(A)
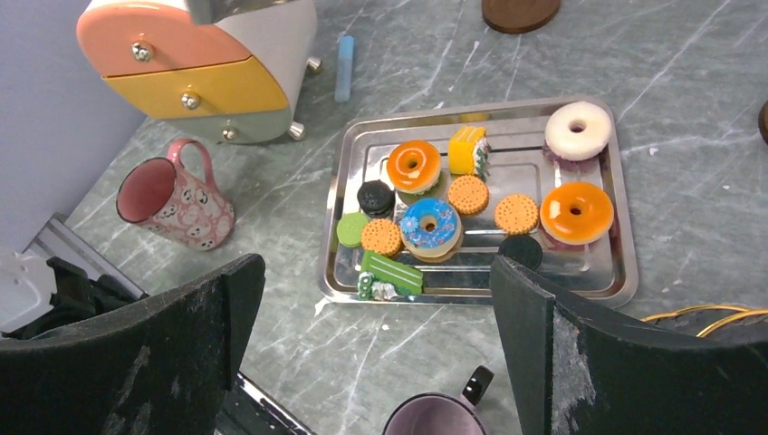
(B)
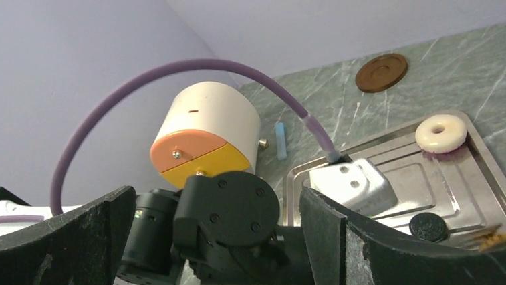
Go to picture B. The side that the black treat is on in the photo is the right.
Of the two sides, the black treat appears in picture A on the right.
